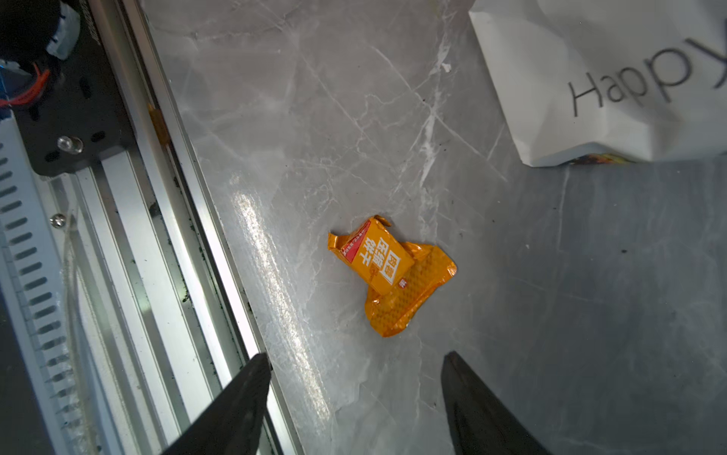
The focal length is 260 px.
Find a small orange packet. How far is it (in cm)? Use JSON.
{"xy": [402, 270], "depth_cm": 16.4}
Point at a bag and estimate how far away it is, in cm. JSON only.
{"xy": [609, 73], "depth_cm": 12.7}
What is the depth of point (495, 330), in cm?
18.2
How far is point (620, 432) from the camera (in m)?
0.178
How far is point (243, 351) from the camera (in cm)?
19.1
